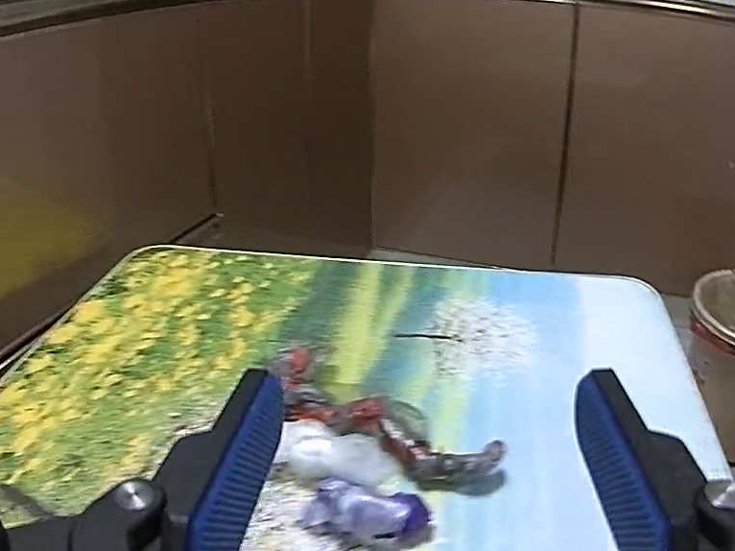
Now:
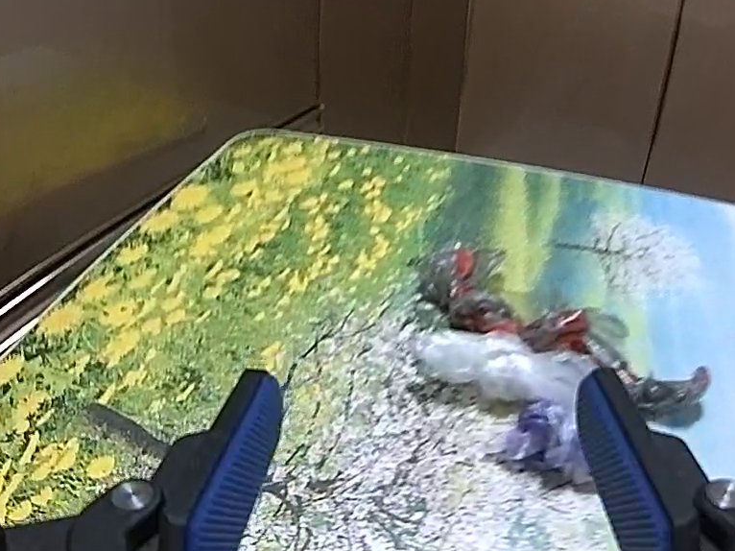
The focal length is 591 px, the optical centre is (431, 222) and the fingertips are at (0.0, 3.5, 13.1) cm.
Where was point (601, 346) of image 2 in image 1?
[401, 428]
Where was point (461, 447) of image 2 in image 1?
[275, 516]
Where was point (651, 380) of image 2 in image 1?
[445, 455]
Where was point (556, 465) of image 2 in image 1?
[343, 530]
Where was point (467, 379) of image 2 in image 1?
[284, 460]
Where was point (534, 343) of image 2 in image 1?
[337, 428]
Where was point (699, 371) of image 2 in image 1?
[494, 444]
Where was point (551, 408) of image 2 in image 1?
[334, 484]
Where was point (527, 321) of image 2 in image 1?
[336, 409]
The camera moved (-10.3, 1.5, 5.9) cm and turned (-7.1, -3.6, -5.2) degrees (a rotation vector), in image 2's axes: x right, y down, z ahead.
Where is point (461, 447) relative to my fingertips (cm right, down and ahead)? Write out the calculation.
In image 1: (275, 516)
Lens distortion: too large to triangulate
Depth: about 28.6 cm
Right of the camera: about 1.5 cm
Down from the camera: about 11.5 cm
Offset = (right, down, depth) - fingertips = (1.5, 11.5, 28.6) - (0.0, 3.5, 13.1) = (1.5, 8.0, 15.5) cm
Between the fingers? no
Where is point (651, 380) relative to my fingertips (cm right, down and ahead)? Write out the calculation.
In image 1: (445, 455)
Lens distortion: too large to triangulate
Depth: about 30.6 cm
Right of the camera: about 12.3 cm
Down from the camera: about 8.8 cm
Offset = (right, down, depth) - fingertips = (12.3, 8.8, 30.6) - (0.0, 3.5, 13.1) = (12.3, 5.3, 17.5) cm
Between the fingers? no
